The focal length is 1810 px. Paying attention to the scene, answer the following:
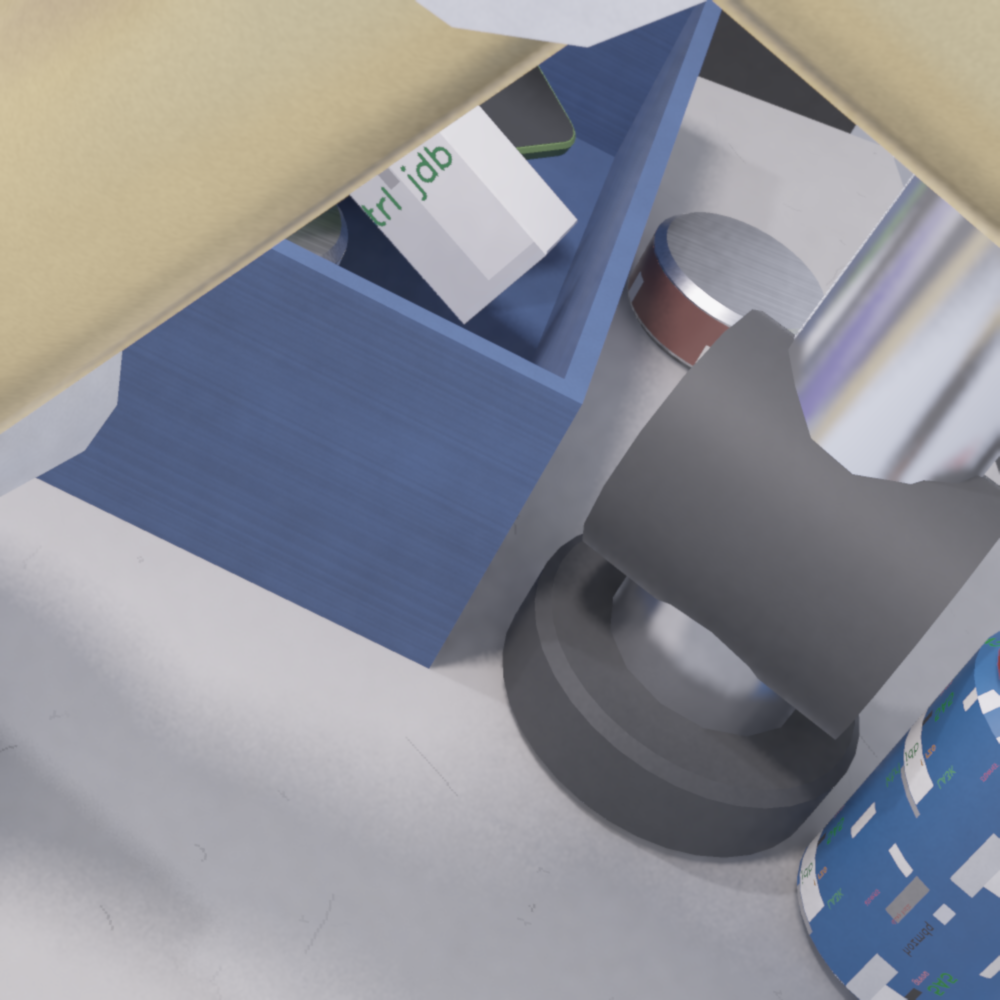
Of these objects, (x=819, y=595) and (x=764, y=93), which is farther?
(x=764, y=93)

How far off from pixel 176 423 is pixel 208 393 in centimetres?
1.7

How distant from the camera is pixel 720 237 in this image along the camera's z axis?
796mm

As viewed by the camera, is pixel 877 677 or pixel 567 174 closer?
pixel 877 677

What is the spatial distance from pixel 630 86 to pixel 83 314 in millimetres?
580

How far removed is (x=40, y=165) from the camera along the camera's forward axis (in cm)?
28.9

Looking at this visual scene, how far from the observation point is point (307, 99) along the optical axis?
0.27 metres

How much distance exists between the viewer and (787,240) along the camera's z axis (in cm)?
89.6

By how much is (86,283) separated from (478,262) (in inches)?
13.85

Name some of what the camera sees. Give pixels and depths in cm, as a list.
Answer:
- can (715, 282): 76.7 cm

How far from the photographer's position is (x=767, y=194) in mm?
922

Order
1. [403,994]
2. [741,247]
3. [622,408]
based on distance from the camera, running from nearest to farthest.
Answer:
[403,994] < [622,408] < [741,247]

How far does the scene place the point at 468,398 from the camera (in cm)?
52.3

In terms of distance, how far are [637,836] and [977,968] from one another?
0.11 metres

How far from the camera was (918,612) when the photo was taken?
50.5cm

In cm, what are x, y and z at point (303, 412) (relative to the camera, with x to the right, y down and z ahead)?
(-5.8, -2.6, 53.9)

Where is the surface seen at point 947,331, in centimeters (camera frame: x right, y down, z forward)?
(12.4, -4.7, 50.2)

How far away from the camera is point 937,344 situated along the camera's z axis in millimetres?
503
